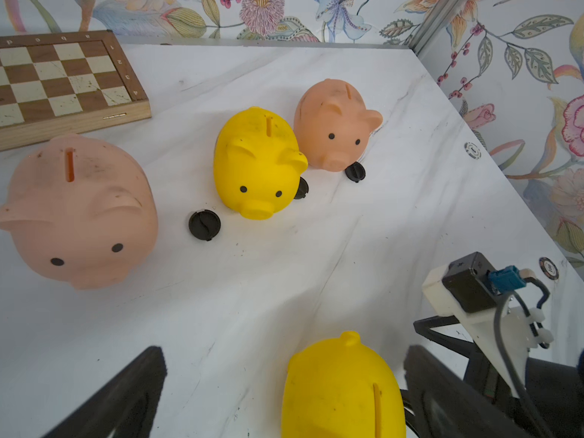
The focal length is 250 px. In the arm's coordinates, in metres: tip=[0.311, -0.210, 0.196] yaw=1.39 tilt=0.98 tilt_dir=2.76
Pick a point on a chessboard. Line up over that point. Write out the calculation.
Chessboard: pixel (18, 91)
Spot straight below the gripper: (231, 360)
Offset right in the image: about -0.250 m
Offset up in the image: about 0.236 m
Image right, in the arm's axes = (cos(yaw), sin(yaw)) = (cos(1.39), sin(1.39)) = (0.180, 0.984)
Image up, in the arm's axes = (-sin(yaw), cos(yaw)) = (-0.984, 0.180)
Move = offset right * image right + offset up * image up = -0.250 * (0.180, 0.984) + 0.236 * (-0.984, 0.180) = (-0.277, -0.204) m
Target = tip + move = (0.311, -0.210) + (-0.277, -0.204) = (0.034, -0.414) m
Length of the move = sqrt((-0.277)^2 + (-0.204)^2) = 0.344 m
Already lined up (within 0.02 m)? 0.344 >= 0.02, so no
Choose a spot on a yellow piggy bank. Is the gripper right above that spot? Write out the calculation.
Yellow piggy bank: pixel (260, 162)
Spot straight below the gripper: (231, 360)
Offset right in the image: about 0.001 m
Offset up in the image: about 0.158 m
Image right, in the arm's axes = (cos(yaw), sin(yaw)) = (cos(1.39), sin(1.39)) = (0.180, 0.984)
Image up, in the arm's axes = (-sin(yaw), cos(yaw)) = (-0.984, 0.180)
Move = offset right * image right + offset up * image up = 0.001 * (0.180, 0.984) + 0.158 * (-0.984, 0.180) = (-0.155, 0.029) m
Target = tip + move = (0.311, -0.210) + (-0.155, 0.029) = (0.156, -0.181) m
Length of the move = sqrt((-0.155)^2 + 0.029^2) = 0.158 m
Lined up (within 0.02 m)? 0.158 >= 0.02, so no
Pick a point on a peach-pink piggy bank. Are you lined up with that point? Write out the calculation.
Peach-pink piggy bank: pixel (78, 214)
Spot straight below the gripper: (231, 360)
Offset right in the image: about -0.124 m
Offset up in the image: about 0.083 m
Image right, in the arm's axes = (cos(yaw), sin(yaw)) = (cos(1.39), sin(1.39)) = (0.180, 0.984)
Image up, in the arm's axes = (-sin(yaw), cos(yaw)) = (-0.984, 0.180)
Move = offset right * image right + offset up * image up = -0.124 * (0.180, 0.984) + 0.083 * (-0.984, 0.180) = (-0.104, -0.107) m
Target = tip + move = (0.311, -0.210) + (-0.104, -0.107) = (0.207, -0.317) m
Length of the move = sqrt((-0.104)^2 + (-0.107)^2) = 0.149 m
Lined up (within 0.02 m)? 0.149 >= 0.02, so no
